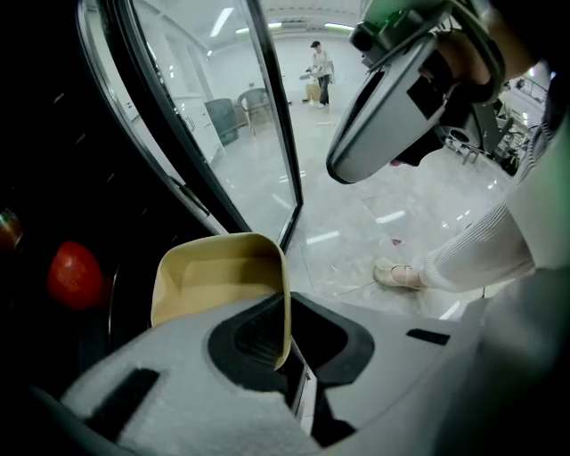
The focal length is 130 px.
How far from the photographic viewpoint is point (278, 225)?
52.8 centimetres

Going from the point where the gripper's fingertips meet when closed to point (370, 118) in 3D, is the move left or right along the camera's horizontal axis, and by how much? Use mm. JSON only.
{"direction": "right", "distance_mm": 33}

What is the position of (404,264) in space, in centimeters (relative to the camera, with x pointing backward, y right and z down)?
(-44.2, 50.1, 16.0)

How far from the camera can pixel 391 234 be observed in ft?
1.733

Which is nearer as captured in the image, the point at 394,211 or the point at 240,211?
the point at 240,211

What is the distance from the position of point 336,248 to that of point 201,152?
1.815 feet

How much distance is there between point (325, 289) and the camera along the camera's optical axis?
468 mm

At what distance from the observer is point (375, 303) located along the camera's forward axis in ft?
1.307

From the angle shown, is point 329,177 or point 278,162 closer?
point 278,162

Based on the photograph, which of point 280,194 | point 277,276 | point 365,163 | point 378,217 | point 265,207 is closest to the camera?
point 365,163

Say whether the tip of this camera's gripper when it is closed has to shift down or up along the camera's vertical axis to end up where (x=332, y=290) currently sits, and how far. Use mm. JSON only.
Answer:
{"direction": "down", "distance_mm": 187}

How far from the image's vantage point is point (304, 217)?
674mm

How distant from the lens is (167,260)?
0.440 ft

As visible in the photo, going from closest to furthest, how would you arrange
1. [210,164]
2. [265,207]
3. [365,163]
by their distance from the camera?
[365,163] < [210,164] < [265,207]

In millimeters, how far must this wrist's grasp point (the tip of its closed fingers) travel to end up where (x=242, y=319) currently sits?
58

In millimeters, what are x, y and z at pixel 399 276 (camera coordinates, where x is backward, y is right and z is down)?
(-383, 413, 180)

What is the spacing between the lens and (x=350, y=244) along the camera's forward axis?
54.8 centimetres

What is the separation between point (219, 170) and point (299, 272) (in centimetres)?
45.4

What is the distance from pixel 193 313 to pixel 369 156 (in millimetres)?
226

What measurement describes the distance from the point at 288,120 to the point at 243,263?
0.442 m

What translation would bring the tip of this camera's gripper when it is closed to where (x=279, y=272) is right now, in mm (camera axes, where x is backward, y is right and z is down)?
(-24, -14, -7)

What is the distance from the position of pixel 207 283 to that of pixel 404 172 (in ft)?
4.067

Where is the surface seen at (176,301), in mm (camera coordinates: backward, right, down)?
(-131, -138, 95)

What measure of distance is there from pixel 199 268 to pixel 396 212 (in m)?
0.832

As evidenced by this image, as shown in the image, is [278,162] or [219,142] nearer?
[219,142]

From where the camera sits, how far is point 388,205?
24.46 inches

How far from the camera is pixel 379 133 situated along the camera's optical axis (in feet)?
0.166
